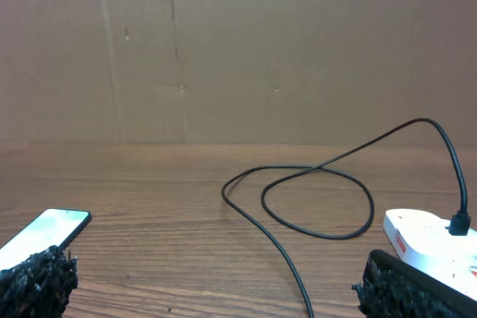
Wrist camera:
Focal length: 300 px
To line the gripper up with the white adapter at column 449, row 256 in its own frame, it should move 20.6 cm to the right and 12.4 cm down.
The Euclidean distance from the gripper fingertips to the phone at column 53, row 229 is 37.8 cm.
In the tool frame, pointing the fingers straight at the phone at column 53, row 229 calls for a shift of 22.3 cm to the left and 18.4 cm down.
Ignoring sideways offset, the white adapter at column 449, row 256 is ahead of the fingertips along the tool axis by 13.5 cm.
